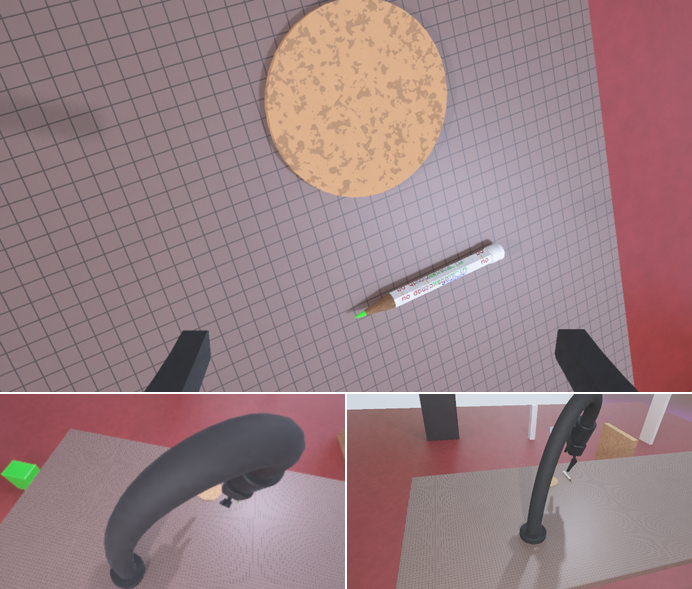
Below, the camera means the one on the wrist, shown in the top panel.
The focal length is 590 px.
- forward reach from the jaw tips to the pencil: 14.5 cm
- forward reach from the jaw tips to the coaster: 14.4 cm
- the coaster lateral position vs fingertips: left 0.5 cm
